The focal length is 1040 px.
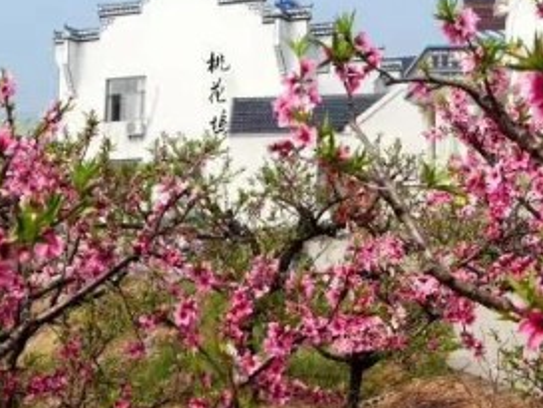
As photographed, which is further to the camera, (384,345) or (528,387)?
(528,387)

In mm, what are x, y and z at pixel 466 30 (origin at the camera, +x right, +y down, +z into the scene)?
(981, -878, 5336)

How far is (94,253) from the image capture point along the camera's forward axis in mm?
6636

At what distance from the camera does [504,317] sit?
343 centimetres

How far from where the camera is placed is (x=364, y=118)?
105 feet

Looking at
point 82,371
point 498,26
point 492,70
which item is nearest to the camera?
point 492,70

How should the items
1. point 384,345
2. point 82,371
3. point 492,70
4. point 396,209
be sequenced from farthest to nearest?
point 384,345 → point 82,371 → point 492,70 → point 396,209

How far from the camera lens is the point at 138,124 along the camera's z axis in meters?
36.2

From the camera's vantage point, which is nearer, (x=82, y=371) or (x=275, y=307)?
(x=82, y=371)

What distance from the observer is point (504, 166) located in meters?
7.17

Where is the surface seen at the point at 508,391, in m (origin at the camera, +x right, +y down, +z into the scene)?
(2.65, 2.10, 12.31)

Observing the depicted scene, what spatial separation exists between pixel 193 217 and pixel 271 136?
2080cm

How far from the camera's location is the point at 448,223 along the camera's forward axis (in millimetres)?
12365

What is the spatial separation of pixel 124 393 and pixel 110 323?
384 centimetres

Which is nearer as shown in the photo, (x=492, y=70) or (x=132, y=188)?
(x=492, y=70)

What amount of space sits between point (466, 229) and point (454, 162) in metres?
3.26

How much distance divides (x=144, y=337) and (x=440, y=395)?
198 inches

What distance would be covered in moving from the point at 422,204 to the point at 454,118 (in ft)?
8.28

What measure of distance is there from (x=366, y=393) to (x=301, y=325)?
5041 mm

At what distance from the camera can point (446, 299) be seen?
9453 millimetres

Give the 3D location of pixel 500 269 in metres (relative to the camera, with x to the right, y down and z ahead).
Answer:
(1.95, 0.55, 9.25)

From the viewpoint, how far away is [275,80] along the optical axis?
34548mm

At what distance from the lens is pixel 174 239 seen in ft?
31.6
